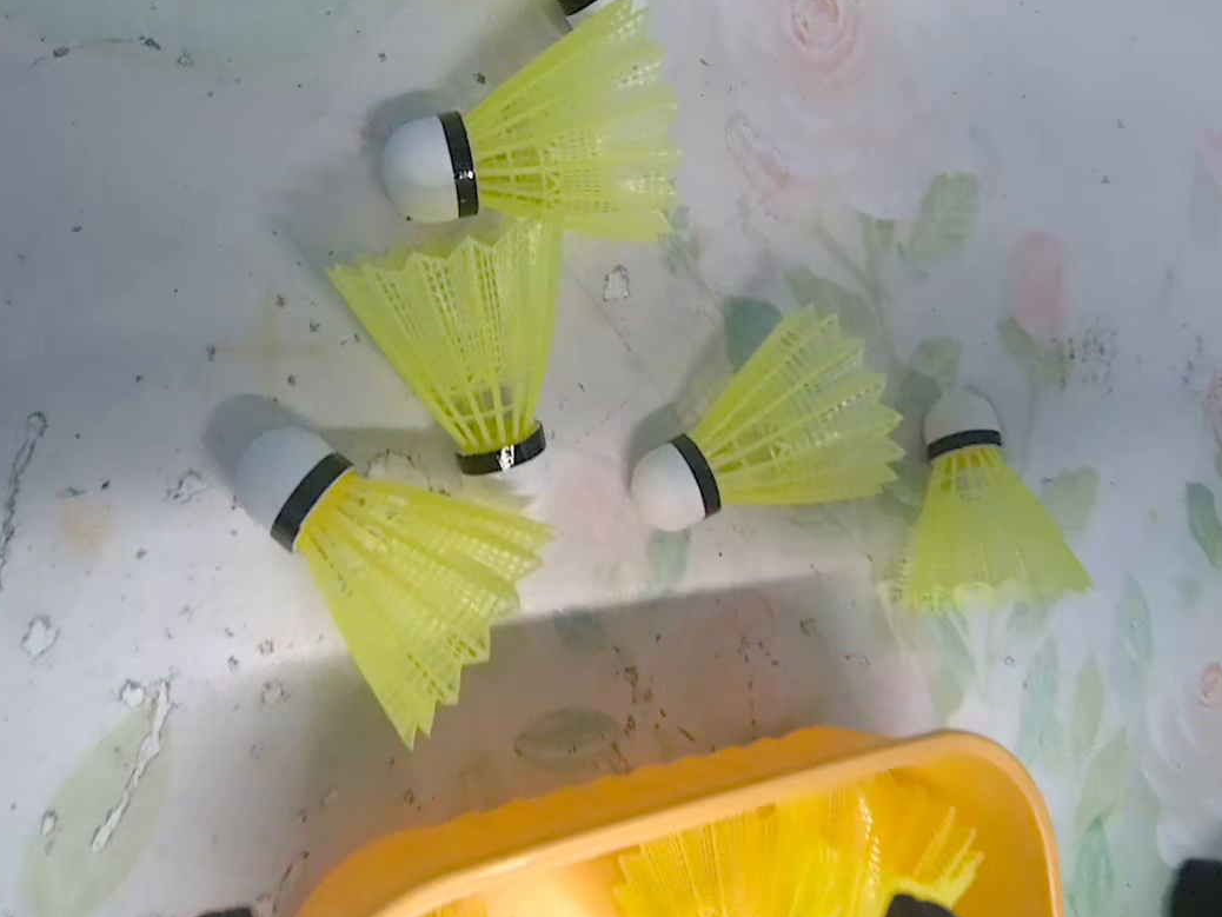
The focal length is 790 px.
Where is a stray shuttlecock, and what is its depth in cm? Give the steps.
Location: (988, 550)
Endpoints: (976, 393), (998, 600)
Span in the image = sqrt((998 - 976)^2 + (600 - 393)^2) = 208 px
Actual span ≈ 8.0 cm
Distance = focal length * actual span / span in the image = 790 * 8.0 / 208 = 30.4 cm
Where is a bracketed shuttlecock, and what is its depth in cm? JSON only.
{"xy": [416, 559], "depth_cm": 19.7}
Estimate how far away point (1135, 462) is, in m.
0.387
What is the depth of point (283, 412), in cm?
22.2
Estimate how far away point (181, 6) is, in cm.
21.3
